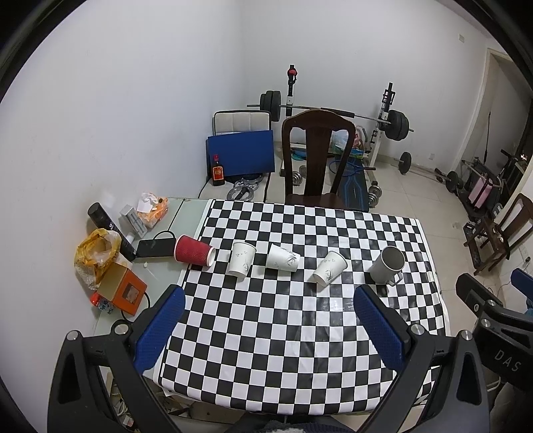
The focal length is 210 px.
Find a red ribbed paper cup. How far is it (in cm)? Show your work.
Location: (193, 251)
Opposite edges: (192, 264), (197, 240)
Size in pixels = √((197 − 192)² + (264 − 240)²) = 25 px
Physical size ≈ 7.4 cm
Depth = focal length × physical size ÷ size in pixels = 210 × 7.4 ÷ 25 = 62.2 cm
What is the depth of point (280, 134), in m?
2.379
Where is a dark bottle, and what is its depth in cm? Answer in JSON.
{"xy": [217, 172], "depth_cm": 131.8}
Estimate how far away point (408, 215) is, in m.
1.804
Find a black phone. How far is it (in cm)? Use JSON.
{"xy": [162, 247], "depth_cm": 64.3}
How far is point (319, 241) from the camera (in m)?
0.686
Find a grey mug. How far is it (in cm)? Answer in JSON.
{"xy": [387, 271], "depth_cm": 51.3}
